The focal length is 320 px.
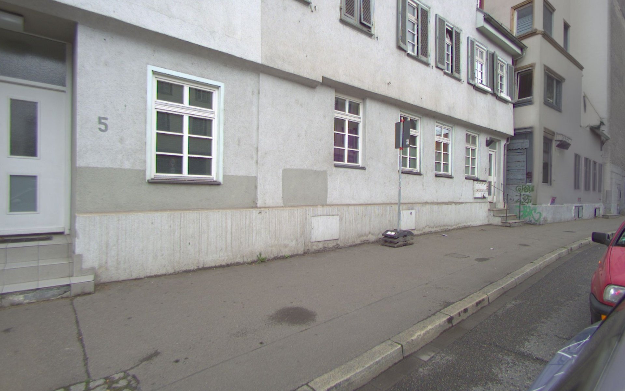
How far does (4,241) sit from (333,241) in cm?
544

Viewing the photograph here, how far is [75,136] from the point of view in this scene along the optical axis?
4434mm

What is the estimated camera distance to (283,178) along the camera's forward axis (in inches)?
251

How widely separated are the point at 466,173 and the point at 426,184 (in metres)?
2.72

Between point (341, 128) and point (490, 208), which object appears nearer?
point (341, 128)

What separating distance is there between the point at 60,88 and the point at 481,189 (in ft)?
41.3

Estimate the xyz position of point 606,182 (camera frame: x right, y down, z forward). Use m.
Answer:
(15.49, -0.48, 16.80)

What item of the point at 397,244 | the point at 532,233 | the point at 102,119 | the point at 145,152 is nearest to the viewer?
the point at 102,119

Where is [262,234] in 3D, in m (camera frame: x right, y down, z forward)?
(-0.85, 0.75, 5.95)

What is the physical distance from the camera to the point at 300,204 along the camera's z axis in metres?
6.62

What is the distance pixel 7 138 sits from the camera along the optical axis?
5472mm

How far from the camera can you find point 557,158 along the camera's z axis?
551 inches

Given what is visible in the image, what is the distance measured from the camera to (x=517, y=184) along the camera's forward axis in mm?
14090

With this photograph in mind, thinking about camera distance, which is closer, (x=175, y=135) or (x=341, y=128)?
(x=175, y=135)

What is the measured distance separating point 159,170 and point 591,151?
61.1ft

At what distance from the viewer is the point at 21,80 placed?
4606 millimetres

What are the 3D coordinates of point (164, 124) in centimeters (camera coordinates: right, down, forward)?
(-227, -102, 509)

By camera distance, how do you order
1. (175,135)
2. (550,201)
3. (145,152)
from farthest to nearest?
(550,201), (175,135), (145,152)

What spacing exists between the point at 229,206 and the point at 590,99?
18.5 m

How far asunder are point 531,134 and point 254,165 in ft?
42.6

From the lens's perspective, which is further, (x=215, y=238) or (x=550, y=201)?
(x=550, y=201)

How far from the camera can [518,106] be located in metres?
14.0

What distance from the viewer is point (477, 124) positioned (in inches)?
462
